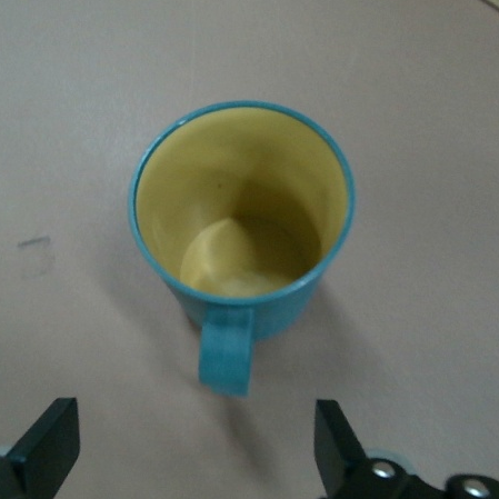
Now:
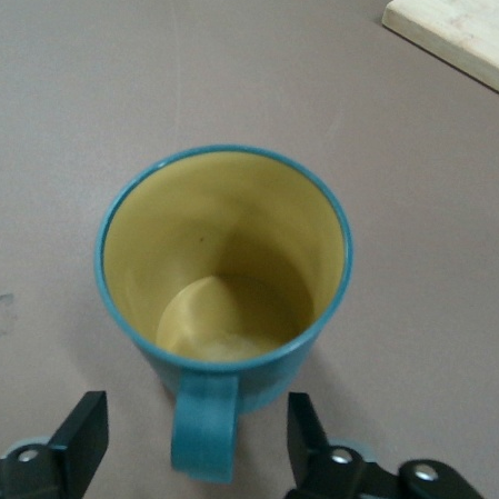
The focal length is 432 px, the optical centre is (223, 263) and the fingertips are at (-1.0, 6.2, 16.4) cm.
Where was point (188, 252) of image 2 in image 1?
[208, 198]
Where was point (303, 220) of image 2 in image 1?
[313, 169]
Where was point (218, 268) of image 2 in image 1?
[235, 211]
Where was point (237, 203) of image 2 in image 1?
[251, 154]
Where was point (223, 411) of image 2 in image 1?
[242, 334]
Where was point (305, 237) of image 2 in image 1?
[313, 183]
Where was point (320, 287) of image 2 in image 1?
[327, 229]
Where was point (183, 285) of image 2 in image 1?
[204, 226]
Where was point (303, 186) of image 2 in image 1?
[313, 139]
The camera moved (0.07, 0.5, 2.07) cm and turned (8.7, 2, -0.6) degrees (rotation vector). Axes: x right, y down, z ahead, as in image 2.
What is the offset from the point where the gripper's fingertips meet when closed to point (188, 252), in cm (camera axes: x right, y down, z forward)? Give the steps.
In image 1: (208, 198)
Lens distortion: small, but the point shifts too little to triangulate reliably
Depth ≈ 20.4 cm
Right of the camera = (x − centre x) × depth ÷ focal length = (188 − 223) × 20.4 ÷ 432 = -1.7 cm
Down from the camera = (y − centre y) × depth ÷ focal length = (252 − 263) × 20.4 ÷ 432 = -0.5 cm
From the fingertips = (right, down, depth) − fingertips = (-1.7, -0.5, 20.4) − (-1.0, 6.2, 16.4) = (-0.7, -6.7, 4.0) cm
Between the fingers? no
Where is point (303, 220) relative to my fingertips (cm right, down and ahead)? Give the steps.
In image 1: (313, 169)
Lens distortion: small
Without the rotation = (313, 169) rotated by (-8.7, -2, 0.6) degrees = (296, 237)
Shift in y = 237 − 220 = 17 px
Pixels from centre = 237 − 263 = -26 px
Depth = (focal length × move down − pixels from centre × move ahead) ÷ shift = (432 × 0.5 − (-26) × 2.07) ÷ 17 = (216 − (-53.82)) ÷ 17 = 269.82 ÷ 17 = 15.9 cm
Right of the camera = (x − centre x) × depth ÷ focal length = (303 − 223) × 15.9 ÷ 432 = 2.9 cm
Down from the camera = (y − centre y) × depth ÷ focal length = (220 − 263) × 15.9 ÷ 432 = -1.6 cm
From the fingertips = (right, down, depth) − fingertips = (2.9, -1.6, 15.9) − (-1.0, 6.2, 16.4) = (3.9, -7.8, -0.5) cm
Between the fingers? no
